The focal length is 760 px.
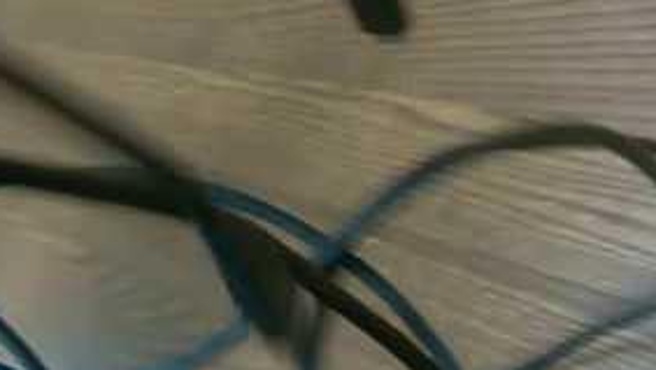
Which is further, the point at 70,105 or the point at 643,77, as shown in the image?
the point at 70,105

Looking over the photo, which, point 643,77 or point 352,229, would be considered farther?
point 352,229

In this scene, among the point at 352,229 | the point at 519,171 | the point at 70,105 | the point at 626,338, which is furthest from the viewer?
the point at 70,105

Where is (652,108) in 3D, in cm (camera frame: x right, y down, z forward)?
(14.0, -3.4, 37.3)

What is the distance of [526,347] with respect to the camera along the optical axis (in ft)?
1.200

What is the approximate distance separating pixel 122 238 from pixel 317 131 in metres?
0.184

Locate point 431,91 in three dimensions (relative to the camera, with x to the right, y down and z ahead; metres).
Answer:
(0.055, -0.052, 0.443)

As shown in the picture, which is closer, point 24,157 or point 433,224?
point 433,224

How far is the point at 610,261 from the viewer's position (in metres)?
0.359

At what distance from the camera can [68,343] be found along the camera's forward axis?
1.835 ft

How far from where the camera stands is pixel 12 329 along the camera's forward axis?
0.599 metres

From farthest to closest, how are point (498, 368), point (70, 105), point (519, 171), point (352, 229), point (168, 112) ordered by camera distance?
point (70, 105) → point (168, 112) → point (352, 229) → point (519, 171) → point (498, 368)

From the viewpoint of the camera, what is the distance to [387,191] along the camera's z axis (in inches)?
17.21

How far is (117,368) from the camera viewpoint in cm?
51.8

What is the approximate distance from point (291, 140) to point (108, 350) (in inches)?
8.10

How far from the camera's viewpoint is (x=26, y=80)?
0.735 meters

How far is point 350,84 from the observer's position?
0.479 m

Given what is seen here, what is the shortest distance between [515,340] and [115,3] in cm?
48.1

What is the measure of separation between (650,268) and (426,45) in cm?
17.5

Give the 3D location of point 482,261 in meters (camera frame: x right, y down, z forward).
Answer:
(0.073, 0.038, 0.392)

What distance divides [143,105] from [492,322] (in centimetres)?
34.3

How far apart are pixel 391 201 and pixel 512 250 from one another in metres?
0.075

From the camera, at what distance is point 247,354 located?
0.456m
